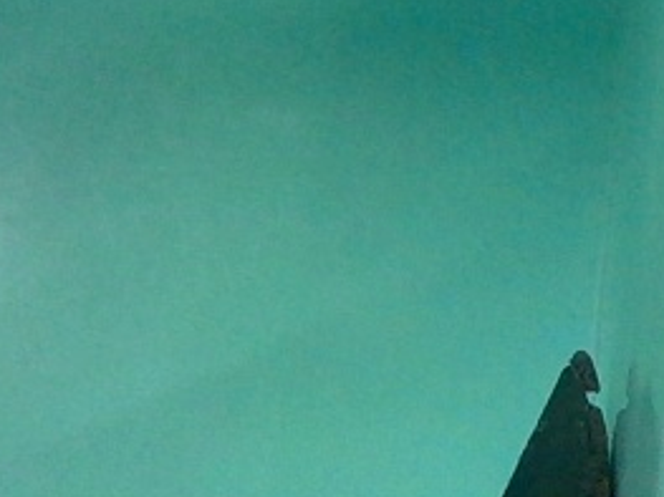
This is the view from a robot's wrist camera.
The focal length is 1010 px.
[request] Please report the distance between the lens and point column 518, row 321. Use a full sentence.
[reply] The camera sees point column 518, row 321 at a depth of 6.3in.
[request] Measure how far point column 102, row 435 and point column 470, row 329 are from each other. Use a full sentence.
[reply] The estimated distance from point column 470, row 329 to point column 102, row 435 is 2.5in.
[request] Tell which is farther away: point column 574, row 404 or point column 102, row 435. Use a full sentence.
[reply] Given point column 574, row 404 and point column 102, row 435, the farther one from the lens is point column 102, row 435.
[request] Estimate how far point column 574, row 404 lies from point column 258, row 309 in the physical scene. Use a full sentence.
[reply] The real-world distance between point column 258, row 309 and point column 574, row 404 is approximately 3.6in.
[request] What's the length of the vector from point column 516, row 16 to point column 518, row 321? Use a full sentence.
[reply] A string stretched from point column 516, row 16 to point column 518, row 321 would measure 2.0in.
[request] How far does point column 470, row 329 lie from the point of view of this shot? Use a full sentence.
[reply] Seen from the camera, point column 470, row 329 lies at a depth of 6.4in.
